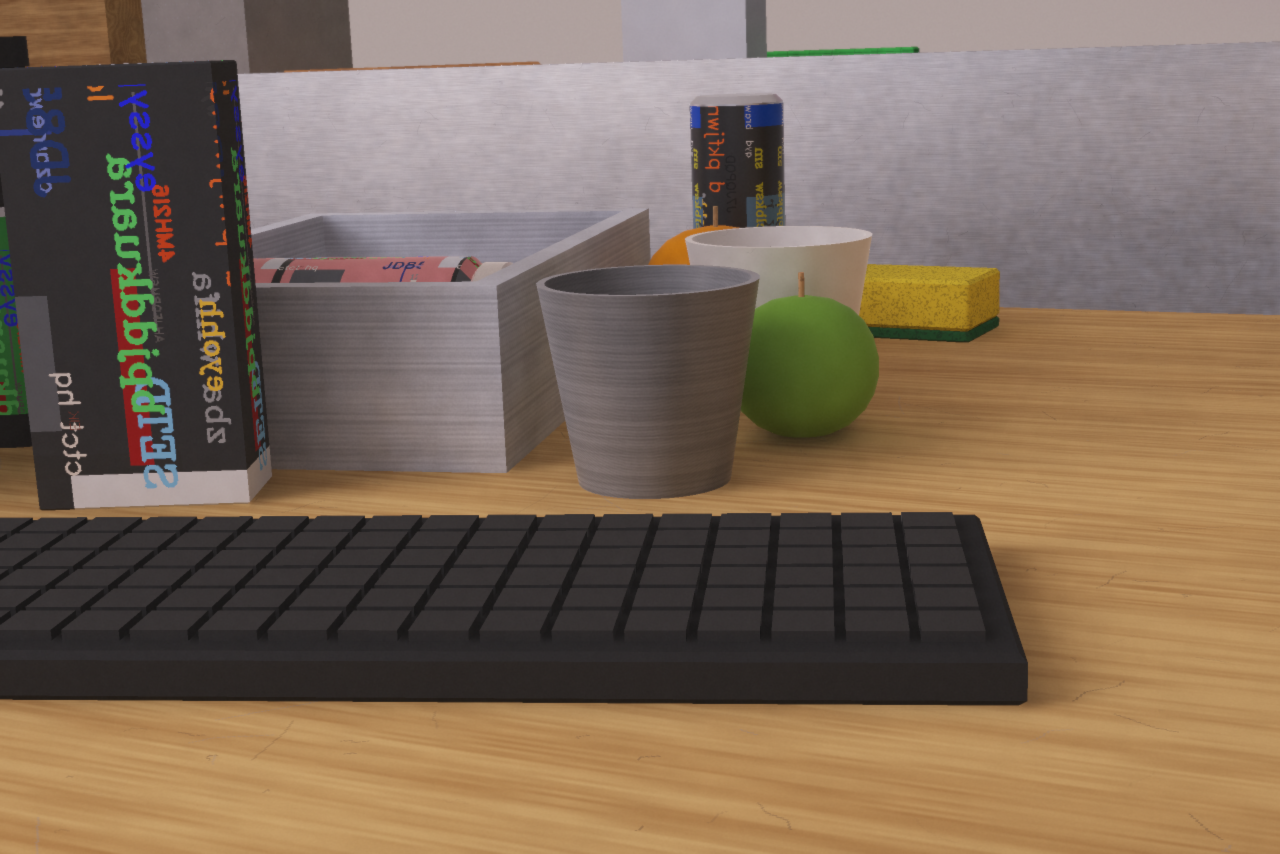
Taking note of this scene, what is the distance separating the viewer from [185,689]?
446 millimetres

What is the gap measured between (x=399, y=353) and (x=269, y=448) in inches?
2.55

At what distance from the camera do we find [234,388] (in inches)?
24.93

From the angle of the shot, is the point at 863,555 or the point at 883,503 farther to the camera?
the point at 883,503

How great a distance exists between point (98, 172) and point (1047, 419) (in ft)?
1.315

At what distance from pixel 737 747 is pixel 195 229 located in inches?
12.58

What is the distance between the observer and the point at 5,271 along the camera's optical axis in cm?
73.5

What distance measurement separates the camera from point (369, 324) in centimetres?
67.4

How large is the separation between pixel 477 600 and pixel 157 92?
254 mm

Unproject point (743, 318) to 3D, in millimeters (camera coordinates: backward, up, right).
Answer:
(-624, 40, 38)

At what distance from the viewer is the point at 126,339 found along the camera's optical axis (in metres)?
0.629

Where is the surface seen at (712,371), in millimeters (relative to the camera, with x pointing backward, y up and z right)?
(-619, 20, 26)

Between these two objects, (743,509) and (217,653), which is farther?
(743,509)

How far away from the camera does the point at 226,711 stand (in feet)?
1.445

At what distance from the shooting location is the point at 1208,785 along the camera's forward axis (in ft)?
1.238

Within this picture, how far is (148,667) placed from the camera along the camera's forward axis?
0.446 meters

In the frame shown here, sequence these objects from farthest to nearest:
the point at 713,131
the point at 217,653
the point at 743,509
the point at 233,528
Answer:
the point at 713,131
the point at 743,509
the point at 233,528
the point at 217,653
